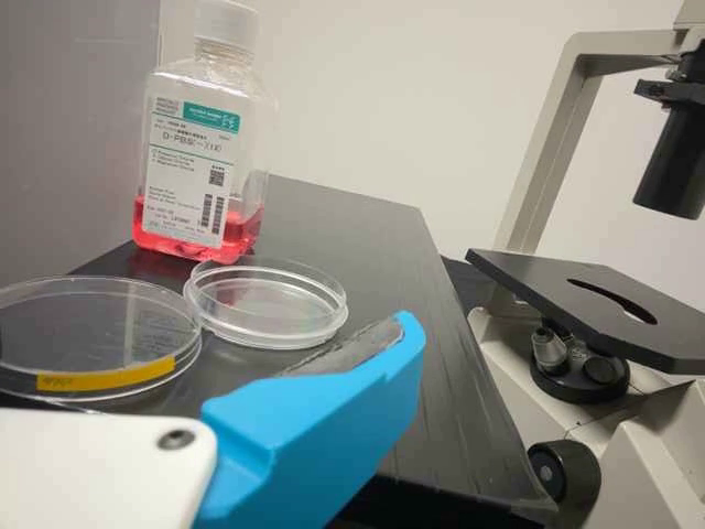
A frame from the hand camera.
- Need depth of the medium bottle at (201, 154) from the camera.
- 30.8 centimeters
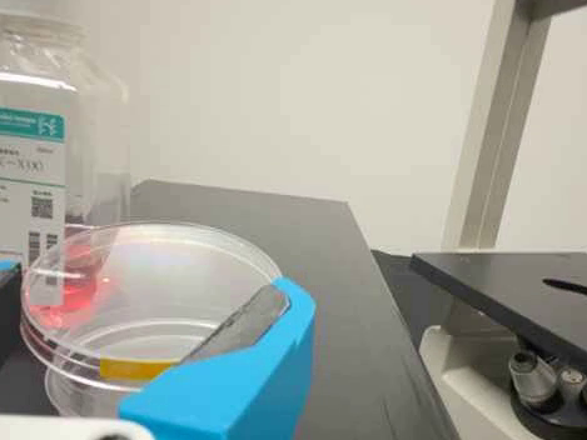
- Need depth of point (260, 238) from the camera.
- 46.7 centimeters
